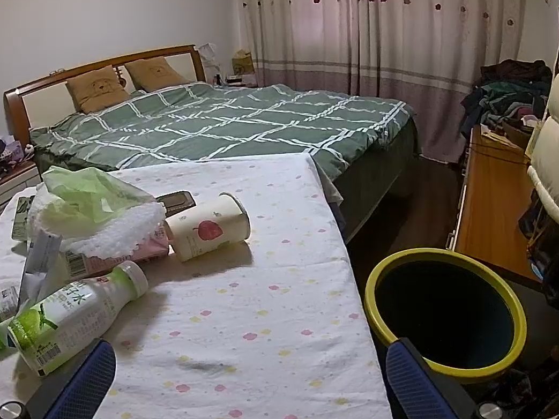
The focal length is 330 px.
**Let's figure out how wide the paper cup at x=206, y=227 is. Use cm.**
5.5

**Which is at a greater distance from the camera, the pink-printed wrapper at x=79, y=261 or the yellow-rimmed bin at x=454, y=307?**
yellow-rimmed bin

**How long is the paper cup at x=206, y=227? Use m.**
0.090

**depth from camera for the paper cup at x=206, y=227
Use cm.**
36.2

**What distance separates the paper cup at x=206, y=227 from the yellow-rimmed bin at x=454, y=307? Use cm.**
39.8

